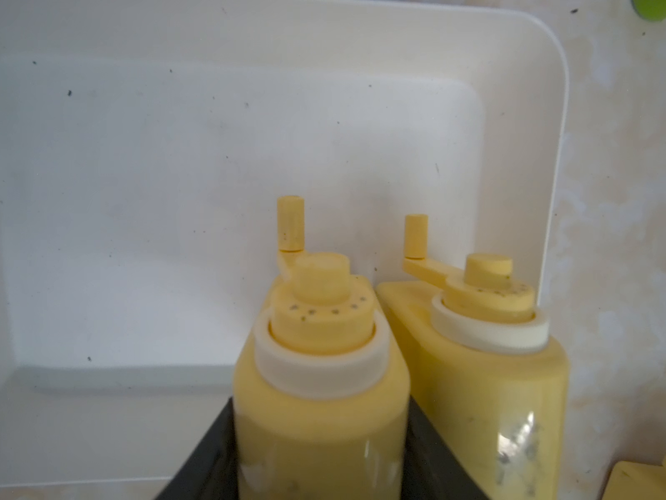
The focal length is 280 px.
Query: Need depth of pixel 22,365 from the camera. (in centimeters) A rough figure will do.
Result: 15
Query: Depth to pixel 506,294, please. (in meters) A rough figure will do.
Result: 0.09
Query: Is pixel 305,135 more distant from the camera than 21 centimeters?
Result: No
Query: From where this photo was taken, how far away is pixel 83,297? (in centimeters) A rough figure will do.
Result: 14
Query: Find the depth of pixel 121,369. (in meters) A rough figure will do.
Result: 0.15
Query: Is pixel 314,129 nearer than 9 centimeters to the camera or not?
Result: No
